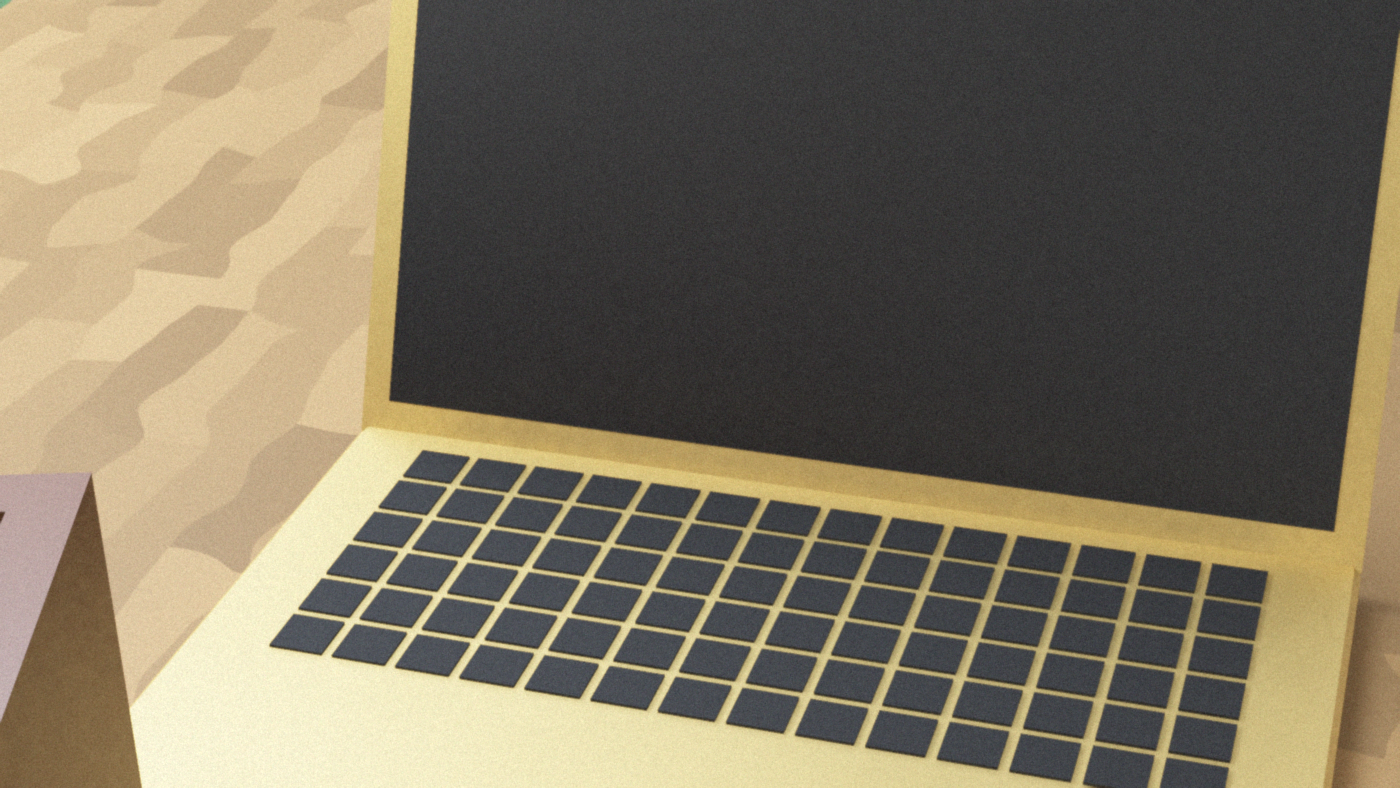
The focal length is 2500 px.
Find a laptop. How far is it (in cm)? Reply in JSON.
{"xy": [838, 407], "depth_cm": 76.1}
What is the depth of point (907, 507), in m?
0.757
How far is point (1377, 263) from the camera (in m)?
0.712
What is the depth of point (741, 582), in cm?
72.1
